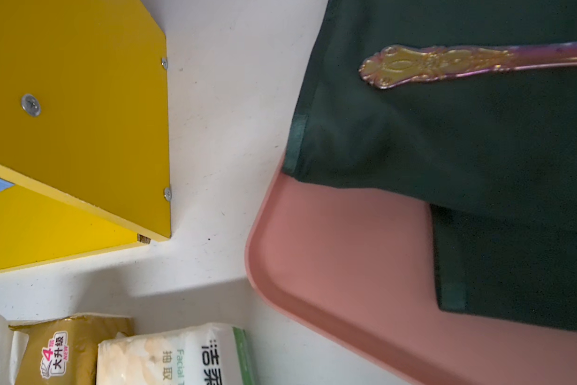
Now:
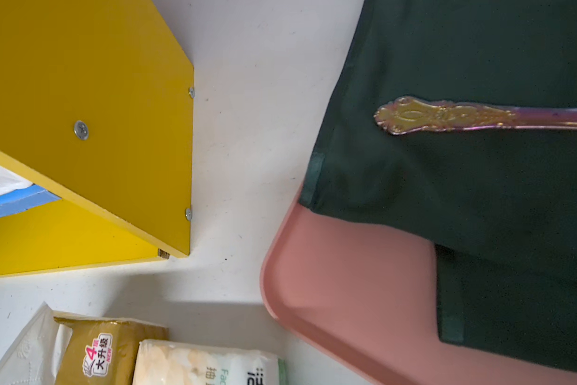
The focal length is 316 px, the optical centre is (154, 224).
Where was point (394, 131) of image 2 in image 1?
[381, 85]
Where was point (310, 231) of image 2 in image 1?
[295, 202]
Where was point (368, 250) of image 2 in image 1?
[358, 218]
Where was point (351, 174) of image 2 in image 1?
[336, 136]
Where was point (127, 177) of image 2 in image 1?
[93, 157]
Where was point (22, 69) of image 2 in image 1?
out of view
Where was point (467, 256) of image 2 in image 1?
[466, 215]
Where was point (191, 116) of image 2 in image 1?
[165, 89]
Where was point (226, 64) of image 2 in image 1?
[200, 29]
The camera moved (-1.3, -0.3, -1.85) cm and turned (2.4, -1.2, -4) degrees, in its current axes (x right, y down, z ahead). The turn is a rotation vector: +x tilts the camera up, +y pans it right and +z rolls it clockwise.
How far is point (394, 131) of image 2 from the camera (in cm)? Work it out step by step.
Same point in image 1: (381, 85)
Lens distortion: small, but non-square pixels can throw off triangulation
Estimated depth: about 20.4 cm
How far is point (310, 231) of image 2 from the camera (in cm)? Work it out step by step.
Same point in image 1: (295, 202)
Lens distortion: small
With the camera's turn undone = (295, 202) rotated by (-2.4, 1.2, 4) degrees = (304, 225)
Shift in x = 304 - 310 = -6 px, too small to triangulate
Estimated depth: about 22.2 cm
